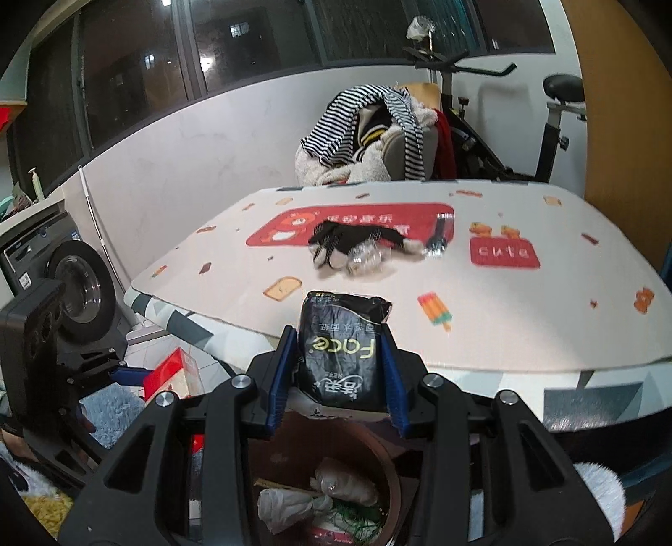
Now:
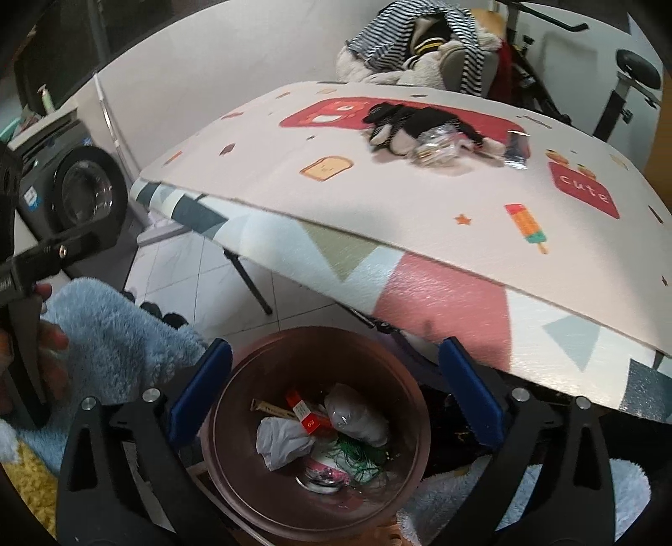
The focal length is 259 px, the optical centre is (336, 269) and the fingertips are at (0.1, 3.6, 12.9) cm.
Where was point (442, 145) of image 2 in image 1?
[366, 258]
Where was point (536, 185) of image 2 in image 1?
[452, 268]
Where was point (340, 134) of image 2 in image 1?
[294, 252]
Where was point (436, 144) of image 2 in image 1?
[361, 259]
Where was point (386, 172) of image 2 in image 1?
[327, 287]
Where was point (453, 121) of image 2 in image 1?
[375, 233]
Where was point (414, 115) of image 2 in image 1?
[344, 234]
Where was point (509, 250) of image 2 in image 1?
[417, 335]
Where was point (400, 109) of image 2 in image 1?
[335, 229]
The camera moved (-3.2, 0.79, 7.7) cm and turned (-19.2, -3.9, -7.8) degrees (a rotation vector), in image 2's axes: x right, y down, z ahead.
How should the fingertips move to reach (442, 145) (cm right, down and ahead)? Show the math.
In image 1: (366, 258)
Lens distortion: too large to triangulate
Depth ≈ 20.5 cm
Right of the camera ≈ 9.8 cm
Down from the camera ≈ -11.4 cm
From the fingertips = (right, down, depth) - fingertips = (9.8, -11.4, 20.5) - (0.1, 3.6, 12.9) = (9.7, -15.0, 7.6) cm
Between the fingers? no
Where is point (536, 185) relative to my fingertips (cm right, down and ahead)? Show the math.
In image 1: (452, 268)
Lens distortion: too large to triangulate
Depth ≈ 18.2 cm
Right of the camera ≈ 19.0 cm
Down from the camera ≈ -7.9 cm
From the fingertips = (right, down, depth) - fingertips = (19.0, -7.9, 18.2) - (0.1, 3.6, 12.9) = (18.9, -11.5, 5.3) cm
Between the fingers? no
